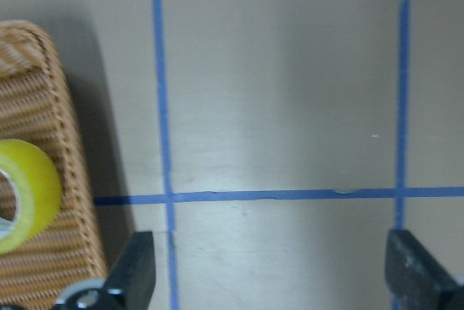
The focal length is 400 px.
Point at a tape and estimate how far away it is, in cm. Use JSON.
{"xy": [31, 174], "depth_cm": 38.3}
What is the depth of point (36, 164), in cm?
39.4
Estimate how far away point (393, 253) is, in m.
0.138
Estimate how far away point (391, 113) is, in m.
0.392
